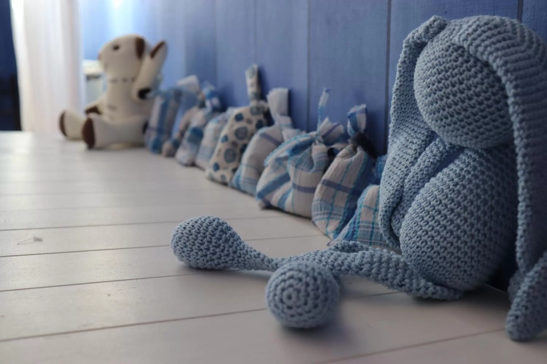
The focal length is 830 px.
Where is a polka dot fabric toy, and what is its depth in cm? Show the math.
Position in the image: (238, 132)
Opposite edges: (217, 181), (257, 66)
Span in pixels = sqrt((257 - 217)**2 + (181 - 66)**2) = 122 px
Physical span ~ 14.0 cm
Depth = focal length * physical span / span in pixels = 830 * 14.0 / 122 = 95.2 cm
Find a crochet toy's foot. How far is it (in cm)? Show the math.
Position in the image: (216, 246)
Opposite edges: (173, 233), (278, 265)
Span in pixels = sqrt((278 - 173)**2 + (265 - 233)**2) = 110 px
Physical span ~ 8.2 cm
Depth = focal length * physical span / span in pixels = 830 * 8.2 / 110 = 61.9 cm
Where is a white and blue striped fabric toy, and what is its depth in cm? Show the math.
Position in the image: (344, 178)
Opposite edges: (325, 234), (365, 105)
Span in pixels = sqrt((365 - 325)**2 + (234 - 105)**2) = 135 px
Physical span ~ 12.0 cm
Depth = focal length * physical span / span in pixels = 830 * 12.0 / 135 = 73.8 cm
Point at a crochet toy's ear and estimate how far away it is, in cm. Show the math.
Position in the image: (406, 126)
Opposite edges: (388, 242), (424, 23)
Span in pixels = sqrt((424 - 388)**2 + (242 - 23)**2) = 222 px
Physical span ~ 16.7 cm
Depth = focal length * physical span / span in pixels = 830 * 16.7 / 222 = 62.4 cm
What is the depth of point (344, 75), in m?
0.807
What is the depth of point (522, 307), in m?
0.534
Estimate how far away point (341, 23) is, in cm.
80.9
